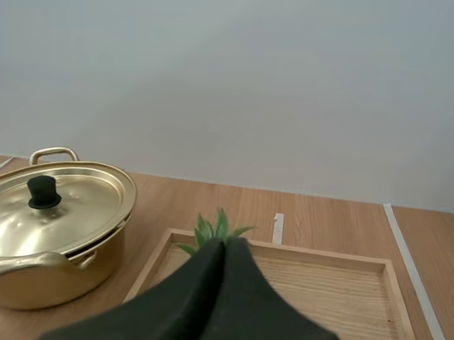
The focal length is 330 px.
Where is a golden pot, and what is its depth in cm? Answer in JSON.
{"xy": [59, 215], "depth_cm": 31.7}
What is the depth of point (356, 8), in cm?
39.4
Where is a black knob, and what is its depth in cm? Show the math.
Pixel: (42, 185)
Endpoints: (39, 176), (46, 208)
Apparent size = sqrt((46 - 39)^2 + (208 - 176)^2) = 33 px
Actual size: about 3.2 cm
Depth = focal length * actual size / apparent size = 330 * 3.2 / 33 = 32.0 cm
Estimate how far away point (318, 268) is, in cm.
37.5
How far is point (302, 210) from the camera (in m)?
0.49
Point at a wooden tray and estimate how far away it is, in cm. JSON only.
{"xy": [349, 293], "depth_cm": 34.7}
